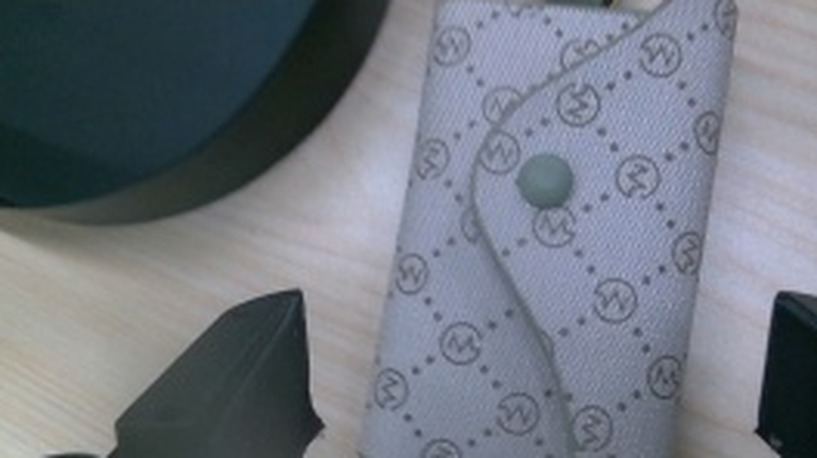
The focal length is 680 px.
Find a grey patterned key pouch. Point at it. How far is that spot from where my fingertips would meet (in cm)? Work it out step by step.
Where the fingertips would meet: at (528, 329), depth ~ 11.2 cm
Grey patterned key pouch: at (561, 174), depth ~ 12.6 cm
Ahead = object depth - fingertip depth = 12.6 - 11.2 = 1.4 cm
Right of the fingertips ~ 0.7 cm
Down from the fingertips ~ -2.8 cm
Total distance = sqrt(ahead**2 + right**2 + down**2) = sqrt(1.4**2 + 0.7**2 + (-2.8)**2) = 3.2 cm
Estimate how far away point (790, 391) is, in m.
0.092
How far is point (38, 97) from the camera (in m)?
0.171
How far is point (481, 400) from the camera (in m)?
0.135
